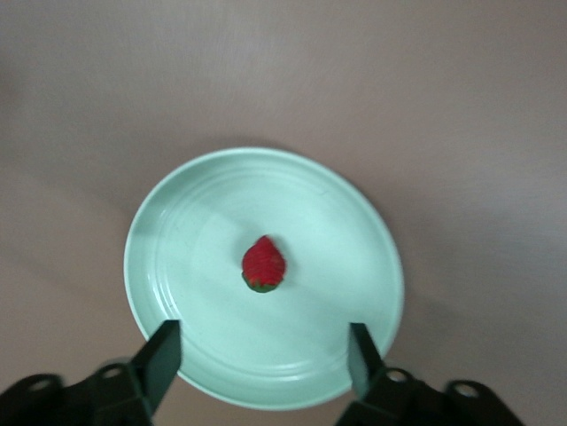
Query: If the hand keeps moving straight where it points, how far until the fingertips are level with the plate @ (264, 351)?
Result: 10.4 centimeters
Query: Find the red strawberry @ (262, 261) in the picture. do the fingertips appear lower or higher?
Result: lower
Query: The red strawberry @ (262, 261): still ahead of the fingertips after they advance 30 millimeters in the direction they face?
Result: yep
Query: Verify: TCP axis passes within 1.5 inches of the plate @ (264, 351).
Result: nope
